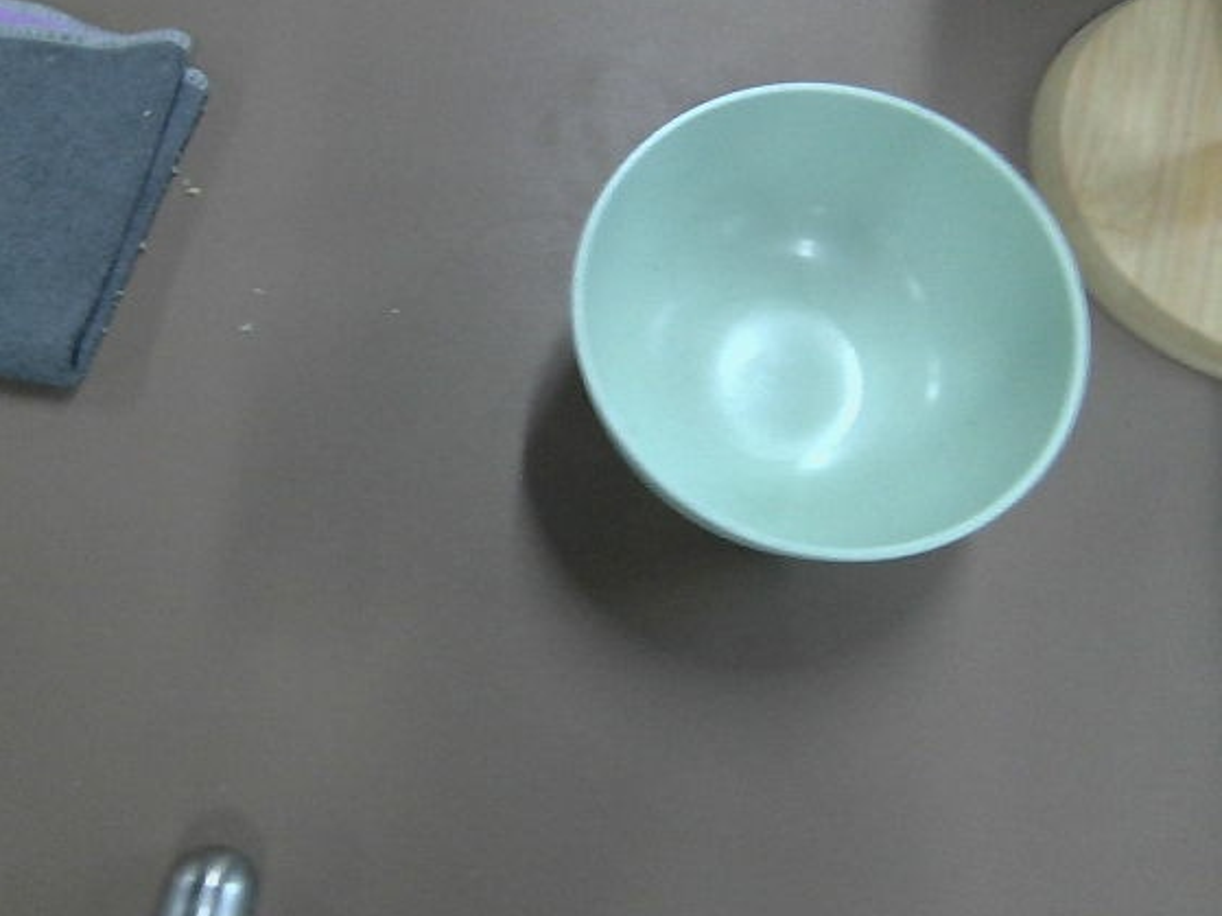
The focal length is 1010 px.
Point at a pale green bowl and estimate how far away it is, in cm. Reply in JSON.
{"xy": [831, 302], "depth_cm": 30.3}
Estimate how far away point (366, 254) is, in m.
0.311
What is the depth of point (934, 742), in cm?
26.5
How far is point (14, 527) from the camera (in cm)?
28.1
